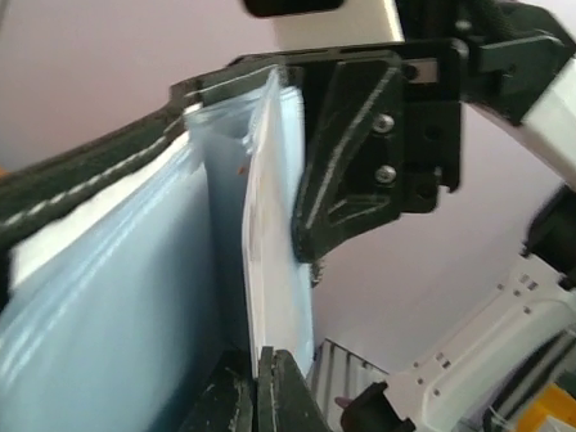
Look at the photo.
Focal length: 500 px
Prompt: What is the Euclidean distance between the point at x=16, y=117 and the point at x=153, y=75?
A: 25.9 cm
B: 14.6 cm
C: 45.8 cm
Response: A

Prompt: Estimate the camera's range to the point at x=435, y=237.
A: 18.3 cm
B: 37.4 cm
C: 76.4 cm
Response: C

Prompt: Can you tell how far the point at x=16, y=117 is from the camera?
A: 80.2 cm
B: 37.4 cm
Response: A

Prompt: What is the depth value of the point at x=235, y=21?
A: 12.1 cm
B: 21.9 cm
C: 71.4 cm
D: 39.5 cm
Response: C

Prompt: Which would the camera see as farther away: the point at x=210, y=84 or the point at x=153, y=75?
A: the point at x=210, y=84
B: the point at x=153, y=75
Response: B

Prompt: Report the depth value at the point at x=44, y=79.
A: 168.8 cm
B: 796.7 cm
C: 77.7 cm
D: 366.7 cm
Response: C

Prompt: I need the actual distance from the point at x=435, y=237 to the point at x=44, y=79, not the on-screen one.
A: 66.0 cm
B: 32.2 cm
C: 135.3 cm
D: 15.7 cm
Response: A

